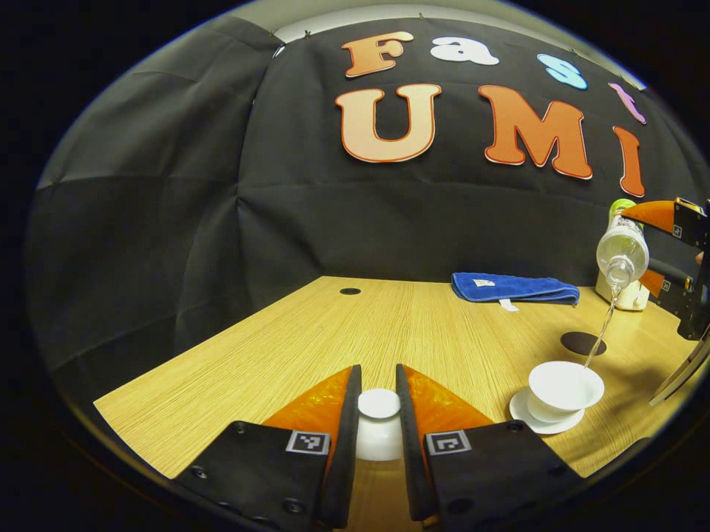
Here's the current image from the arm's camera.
Seen from the camera, which is farther off, the teacup lid @ (379, 421) or the table @ (316, 340)?
A. the table
B. the teacup lid
A.
how far past pixel (336, 417) is pixel (403, 197), depth-wise
A. 260 millimetres
B. 555 millimetres
C. 121 millimetres
D. 57 millimetres
B.
From the camera, how far is pixel (548, 218)?
A. 115 millimetres
B. 523 millimetres
C. 315 millimetres
D. 190 millimetres
B.
i need the depth for pixel (243, 233)
A. 1175 millimetres
B. 709 millimetres
B.
Estimate the distance from the camera to pixel (302, 326).
A. 732 millimetres
B. 156 millimetres
C. 437 millimetres
D. 261 millimetres
C.
Which is farther out, pixel (428, 147) or pixel (349, 346)?
A. pixel (349, 346)
B. pixel (428, 147)
B.
Please compute the straight-line distance between pixel (548, 218) and pixel (349, 346).
A. 1211 millimetres
B. 685 millimetres
C. 2141 millimetres
B.
